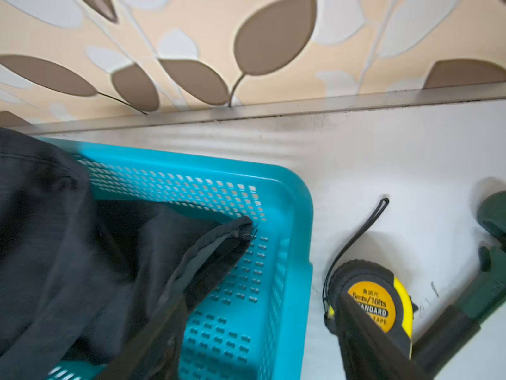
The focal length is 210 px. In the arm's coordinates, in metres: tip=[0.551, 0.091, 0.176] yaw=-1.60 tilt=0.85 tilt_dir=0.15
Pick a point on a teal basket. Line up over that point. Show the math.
Teal basket: pixel (245, 329)
Going straight down, the gripper lands at: (281, 286)
Error right in the image ≈ -0.041 m
Error up in the image ≈ -0.039 m
Image right, in the arm's axes = (cos(yaw), sin(yaw)) = (cos(-1.60), sin(-1.60)) = (-0.029, -1.000)
Image up, in the arm's axes = (-sin(yaw), cos(yaw)) = (1.000, -0.029)
Move = error right * image right + error up * image up = -0.041 * (-0.029, -1.000) + (-0.039) * (1.000, -0.029) = (-0.038, 0.042) m
New position = tip + move = (0.551, 0.091) + (-0.038, 0.042) = (0.513, 0.133) m
Distance to move = sqrt((-0.038)^2 + 0.042^2) = 0.057 m
Already lined up (within 0.02 m)? 0.057 >= 0.02, so no
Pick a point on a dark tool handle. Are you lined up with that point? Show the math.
Dark tool handle: pixel (452, 330)
Going straight down, the gripper lands at: (281, 286)
Error right in the image ≈ 0.148 m
Error up in the image ≈ -0.032 m
Image right, in the arm's axes = (cos(yaw), sin(yaw)) = (cos(-1.60), sin(-1.60)) = (-0.029, -1.000)
Image up, in the arm's axes = (-sin(yaw), cos(yaw)) = (1.000, -0.029)
Move = error right * image right + error up * image up = 0.148 * (-0.029, -1.000) + (-0.032) * (1.000, -0.029) = (-0.036, -0.147) m
New position = tip + move = (0.551, 0.091) + (-0.036, -0.147) = (0.515, -0.056) m
Distance to move = sqrt((-0.036)^2 + (-0.147)^2) = 0.151 m
Lined up (within 0.02 m)? 0.151 >= 0.02, so no
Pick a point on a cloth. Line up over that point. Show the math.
Cloth: pixel (79, 277)
Going straight down, the gripper lands at: (281, 286)
Error right in the image ≈ -0.180 m
Error up in the image ≈ 0.010 m
Image right, in the arm's axes = (cos(yaw), sin(yaw)) = (cos(-1.60), sin(-1.60)) = (-0.029, -1.000)
Image up, in the arm's axes = (-sin(yaw), cos(yaw)) = (1.000, -0.029)
Move = error right * image right + error up * image up = -0.180 * (-0.029, -1.000) + 0.010 * (1.000, -0.029) = (0.015, 0.180) m
New position = tip + move = (0.551, 0.091) + (0.015, 0.180) = (0.566, 0.271) m
Distance to move = sqrt(0.015^2 + 0.180^2) = 0.181 m
Already lined up (within 0.02 m)? 0.181 >= 0.02, so no
